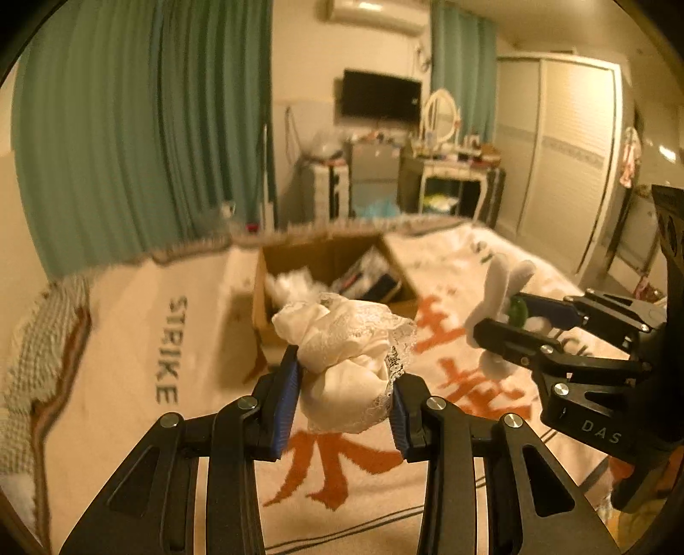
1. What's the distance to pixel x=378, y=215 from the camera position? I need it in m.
Around 1.662 m.
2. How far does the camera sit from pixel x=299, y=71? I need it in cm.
Depth: 153.7 cm.
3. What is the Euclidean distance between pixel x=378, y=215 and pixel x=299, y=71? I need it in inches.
Around 53.2 in, point to point.
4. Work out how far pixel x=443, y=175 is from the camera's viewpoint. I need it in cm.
Roughly 190.3 cm from the viewpoint.
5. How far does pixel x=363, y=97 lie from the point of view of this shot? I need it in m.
About 1.719 m.
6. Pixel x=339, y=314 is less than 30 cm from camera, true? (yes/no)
yes
